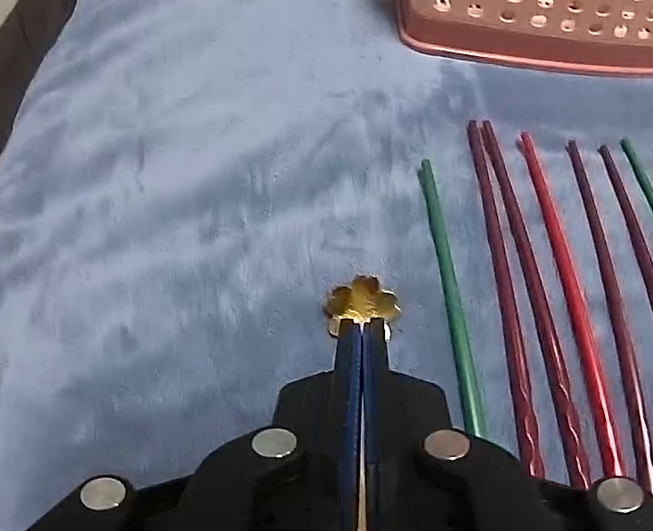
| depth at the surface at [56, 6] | 36 centimetres |
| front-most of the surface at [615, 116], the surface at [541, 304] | the surface at [541, 304] |
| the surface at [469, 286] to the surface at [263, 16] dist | 20 centimetres |
